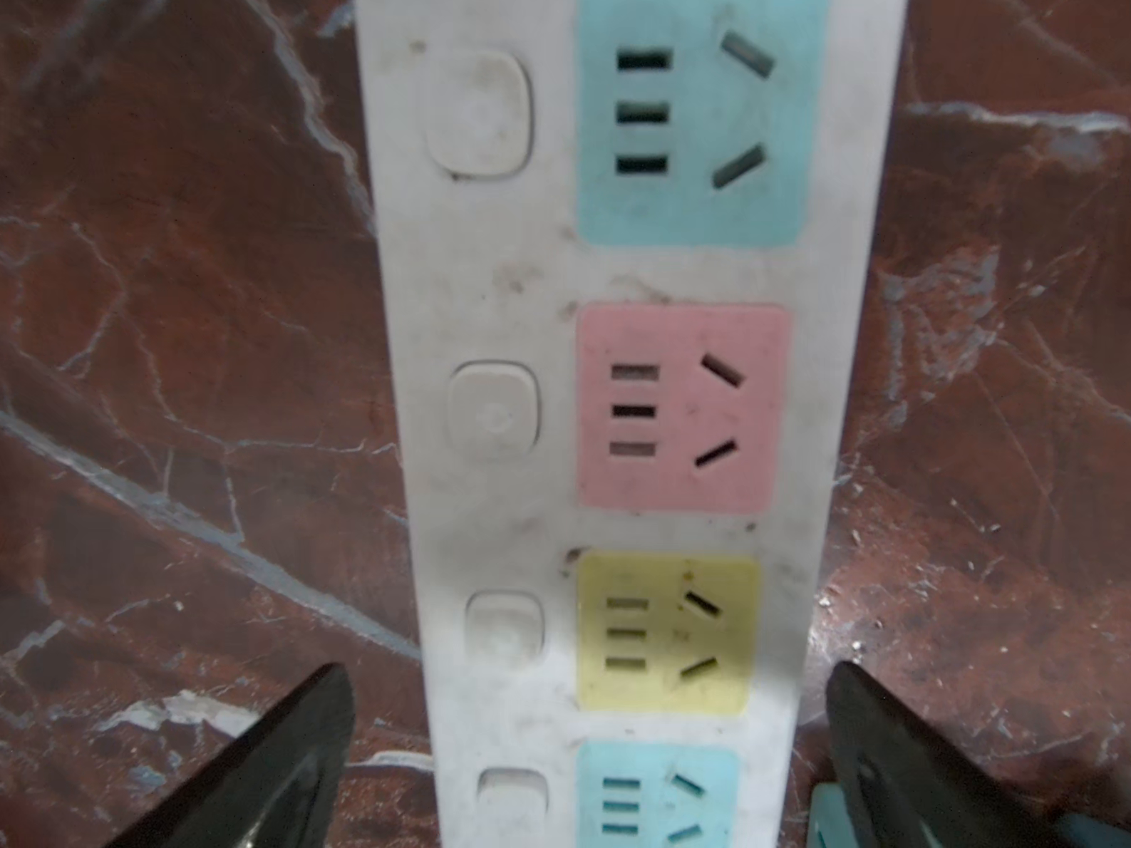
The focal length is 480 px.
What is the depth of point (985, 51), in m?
0.091
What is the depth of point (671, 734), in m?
0.099
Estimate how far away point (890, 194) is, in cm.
9.8
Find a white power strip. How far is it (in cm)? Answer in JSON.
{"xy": [625, 151], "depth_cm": 7.1}
